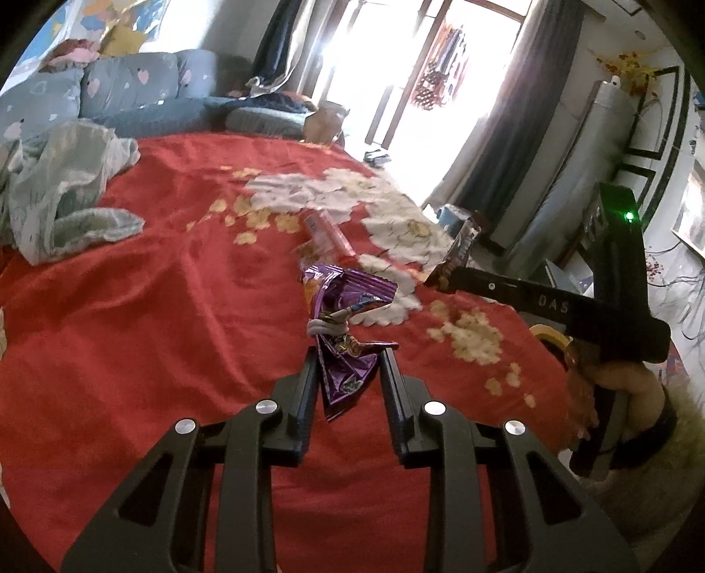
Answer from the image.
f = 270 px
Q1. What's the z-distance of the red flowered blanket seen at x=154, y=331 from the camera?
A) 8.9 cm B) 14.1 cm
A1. B

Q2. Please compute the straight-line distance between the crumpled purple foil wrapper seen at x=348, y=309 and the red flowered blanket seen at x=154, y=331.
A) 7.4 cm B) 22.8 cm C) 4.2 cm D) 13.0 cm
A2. D

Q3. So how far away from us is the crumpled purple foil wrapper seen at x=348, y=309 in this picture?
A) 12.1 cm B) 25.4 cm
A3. A

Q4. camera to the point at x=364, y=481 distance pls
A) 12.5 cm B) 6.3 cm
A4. A

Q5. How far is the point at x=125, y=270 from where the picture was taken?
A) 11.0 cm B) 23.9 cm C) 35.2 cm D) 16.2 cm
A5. D

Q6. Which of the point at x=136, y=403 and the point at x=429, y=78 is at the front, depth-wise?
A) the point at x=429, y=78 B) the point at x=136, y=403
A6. B

